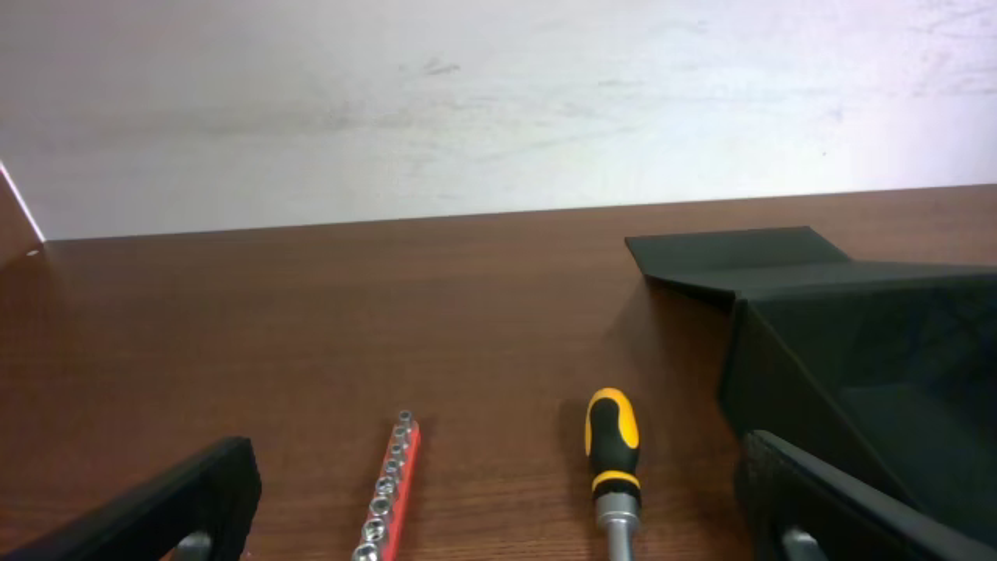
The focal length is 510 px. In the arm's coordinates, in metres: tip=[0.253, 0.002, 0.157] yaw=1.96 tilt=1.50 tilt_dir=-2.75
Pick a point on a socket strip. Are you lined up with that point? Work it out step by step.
Socket strip: at (393, 519)
Going straight down, the gripper lands: below the image
Offset right in the image ≈ -0.059 m
Offset up in the image ≈ 0.093 m
Image right, in the arm's axes = (cos(yaw), sin(yaw)) = (cos(1.96), sin(1.96)) = (-0.379, 0.925)
Image up, in the arm's axes = (-sin(yaw), cos(yaw)) = (-0.925, -0.379)
Move = offset right × image right + offset up × image up = -0.059 × (-0.379, 0.925) + 0.093 × (-0.925, -0.379) = (-0.064, -0.090) m
New position = tip + move = (0.253, 0.002) + (-0.064, -0.090) = (0.189, -0.088) m
Length of the move = √((-0.064)² + (-0.090)²) = 0.110 m
Lined up (within 0.02 m)? 0.110 ≥ 0.02, so no
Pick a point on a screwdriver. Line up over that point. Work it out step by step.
Screwdriver: at (611, 421)
Going straight down, the gripper lands: below the image
Offset right in the image ≈ 0.058 m
Offset up in the image ≈ 0.144 m
Image right, in the arm's axes = (cos(yaw), sin(yaw)) = (cos(1.96), sin(1.96)) = (-0.379, 0.925)
Image up, in the arm's axes = (-sin(yaw), cos(yaw)) = (-0.925, -0.379)
Move = offset right × image right + offset up × image up = 0.058 × (-0.379, 0.925) + 0.144 × (-0.925, -0.379) = (-0.155, -0.001) m
New position = tip + move = (0.253, 0.002) + (-0.155, -0.001) = (0.098, 0.001) m
Length of the move = √((-0.155)² + (-0.001)²) = 0.155 m
Lined up to begin with (within 0.02 m)? 0.155 ≥ 0.02, so no
